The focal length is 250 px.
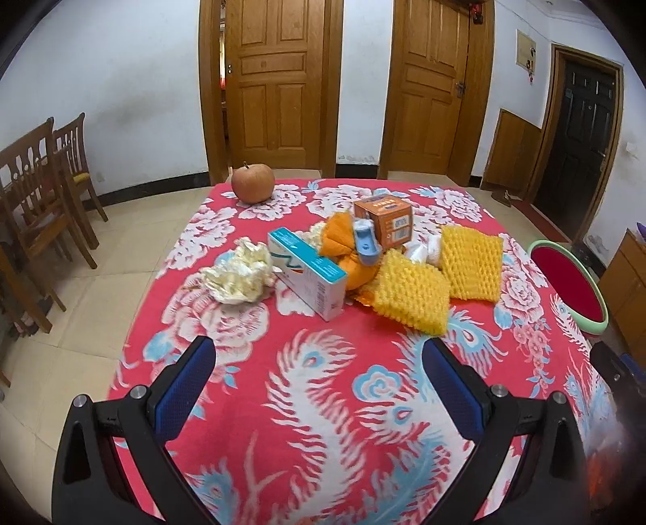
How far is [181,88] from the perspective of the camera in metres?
1.192

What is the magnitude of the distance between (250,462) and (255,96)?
2.155m

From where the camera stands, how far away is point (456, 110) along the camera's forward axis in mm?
1736

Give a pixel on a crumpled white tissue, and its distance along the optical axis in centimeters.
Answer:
(238, 276), 21.0 centimeters

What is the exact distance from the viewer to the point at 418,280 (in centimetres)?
20.1

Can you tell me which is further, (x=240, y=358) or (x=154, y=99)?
(x=154, y=99)

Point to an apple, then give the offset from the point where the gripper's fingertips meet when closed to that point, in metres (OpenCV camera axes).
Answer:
(253, 183), offset (-0.100, -0.162, 0.221)

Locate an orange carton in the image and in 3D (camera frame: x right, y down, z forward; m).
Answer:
(386,220), at (0.064, -0.046, 0.234)

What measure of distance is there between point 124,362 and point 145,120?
1.969m

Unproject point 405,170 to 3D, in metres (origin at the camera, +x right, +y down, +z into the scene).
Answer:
(0.810, -0.917, 2.119)

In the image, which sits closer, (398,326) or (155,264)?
(398,326)

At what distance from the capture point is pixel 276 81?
1.514 metres

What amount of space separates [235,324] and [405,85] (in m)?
2.209

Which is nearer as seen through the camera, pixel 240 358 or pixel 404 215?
pixel 240 358

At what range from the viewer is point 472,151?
1794 mm

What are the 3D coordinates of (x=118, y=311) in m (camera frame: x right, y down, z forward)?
(-0.918, 0.203, 0.842)

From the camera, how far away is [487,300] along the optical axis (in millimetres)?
239

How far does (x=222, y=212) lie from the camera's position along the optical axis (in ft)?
1.208

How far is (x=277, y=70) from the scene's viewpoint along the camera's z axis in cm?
144.9

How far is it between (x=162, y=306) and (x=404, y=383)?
24.2 cm

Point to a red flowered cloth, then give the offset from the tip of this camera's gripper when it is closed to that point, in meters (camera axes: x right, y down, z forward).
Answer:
(323, 404), offset (0.003, 0.065, 0.030)

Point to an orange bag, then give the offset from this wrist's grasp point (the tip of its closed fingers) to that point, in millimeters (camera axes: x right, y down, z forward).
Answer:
[347,250], offset (25, -49, 89)
